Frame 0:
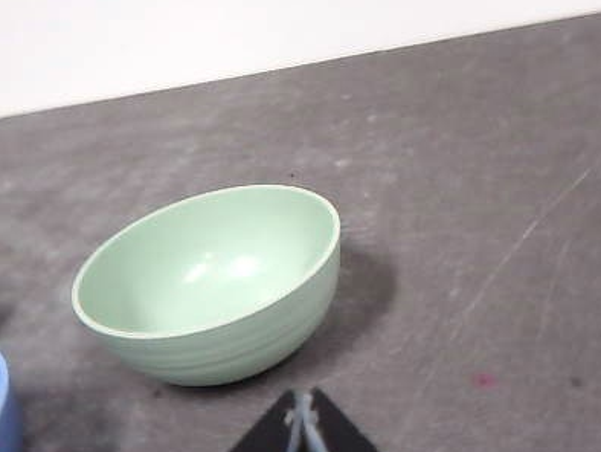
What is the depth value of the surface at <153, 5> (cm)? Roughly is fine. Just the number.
77
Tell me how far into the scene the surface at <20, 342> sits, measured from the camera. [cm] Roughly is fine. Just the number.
42
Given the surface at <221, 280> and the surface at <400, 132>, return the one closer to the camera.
surface at <221, 280>
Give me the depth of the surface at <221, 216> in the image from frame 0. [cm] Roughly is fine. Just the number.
40
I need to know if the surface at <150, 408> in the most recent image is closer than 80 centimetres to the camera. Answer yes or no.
Yes
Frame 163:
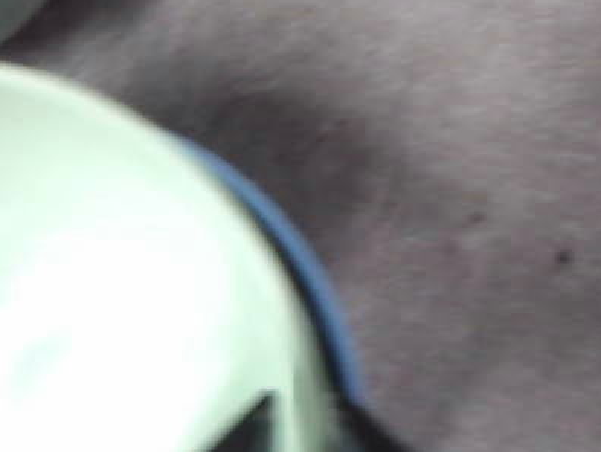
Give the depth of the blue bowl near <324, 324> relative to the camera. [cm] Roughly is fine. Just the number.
15
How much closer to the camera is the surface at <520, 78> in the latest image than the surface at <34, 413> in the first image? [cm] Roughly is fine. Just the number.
17
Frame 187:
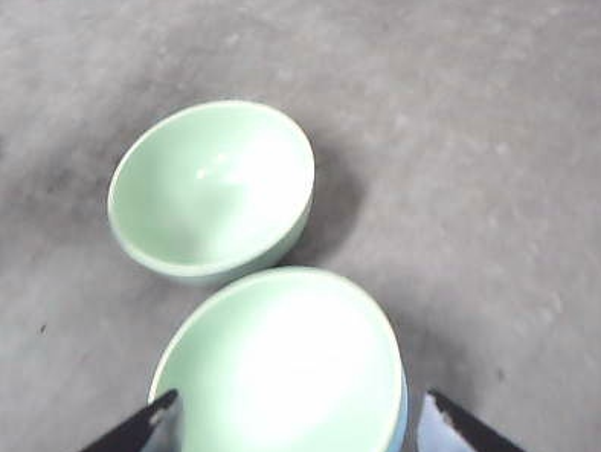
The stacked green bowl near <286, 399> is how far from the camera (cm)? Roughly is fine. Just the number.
39
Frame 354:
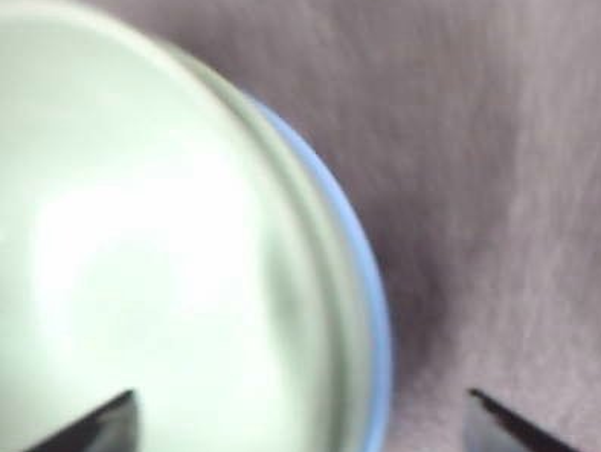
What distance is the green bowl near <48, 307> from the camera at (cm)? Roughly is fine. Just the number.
21
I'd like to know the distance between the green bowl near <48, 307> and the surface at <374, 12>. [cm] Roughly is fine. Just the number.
13
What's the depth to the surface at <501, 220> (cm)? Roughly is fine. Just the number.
19
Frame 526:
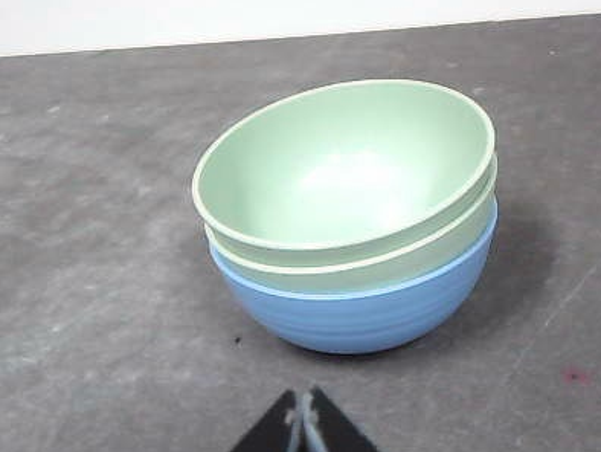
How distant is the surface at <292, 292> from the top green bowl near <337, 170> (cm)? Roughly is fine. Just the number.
13
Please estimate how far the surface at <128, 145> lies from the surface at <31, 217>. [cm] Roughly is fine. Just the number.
12
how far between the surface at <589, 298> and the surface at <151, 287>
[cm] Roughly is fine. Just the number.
24
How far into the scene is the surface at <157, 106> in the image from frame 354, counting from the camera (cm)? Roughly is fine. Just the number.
18
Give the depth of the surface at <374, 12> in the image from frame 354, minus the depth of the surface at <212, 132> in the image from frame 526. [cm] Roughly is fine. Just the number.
-39
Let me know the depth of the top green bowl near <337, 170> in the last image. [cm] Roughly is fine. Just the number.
39
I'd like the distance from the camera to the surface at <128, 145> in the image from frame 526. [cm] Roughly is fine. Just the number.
60
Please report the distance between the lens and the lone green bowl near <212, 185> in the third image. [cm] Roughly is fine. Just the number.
50
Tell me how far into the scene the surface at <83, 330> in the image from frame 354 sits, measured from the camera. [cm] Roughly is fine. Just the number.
21
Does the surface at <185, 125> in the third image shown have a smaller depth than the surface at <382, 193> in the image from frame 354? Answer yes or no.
No
